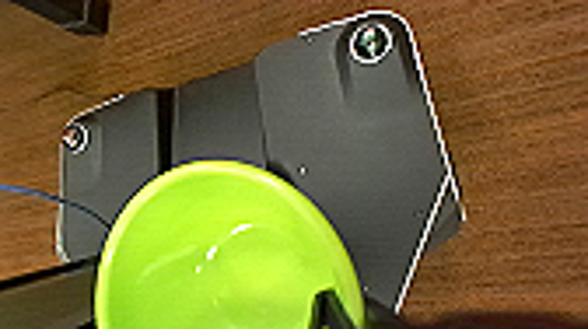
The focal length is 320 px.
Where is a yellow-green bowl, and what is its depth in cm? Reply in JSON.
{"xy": [222, 257], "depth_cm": 17.0}
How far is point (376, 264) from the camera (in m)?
0.374
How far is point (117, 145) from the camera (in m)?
0.567
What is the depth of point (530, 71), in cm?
56.0
